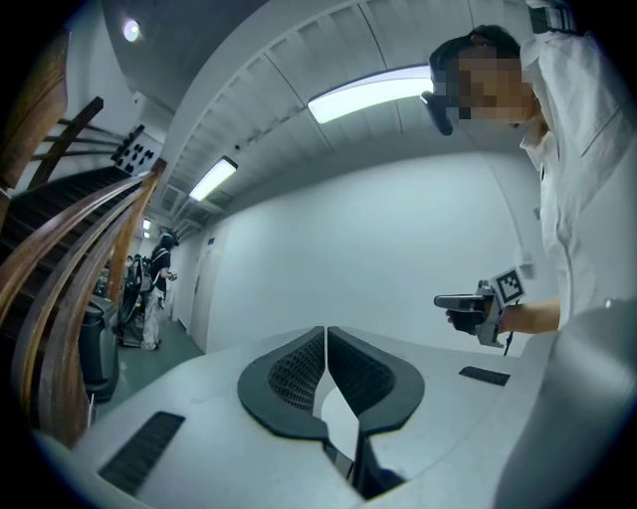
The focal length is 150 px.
**Given the spot at pixel (x=231, y=209) and the spot at pixel (x=429, y=171), return the one closer to the camera.**
the spot at pixel (x=429, y=171)

**Check whether the distance from the camera to the spot at pixel (x=204, y=305) is below 1.1 m.**
no

**Give me the range from the camera to the spot at pixel (x=382, y=122).**
approximately 1.04 m

**closer one? the spot at pixel (x=264, y=229) / the spot at pixel (x=269, y=314)**
the spot at pixel (x=269, y=314)

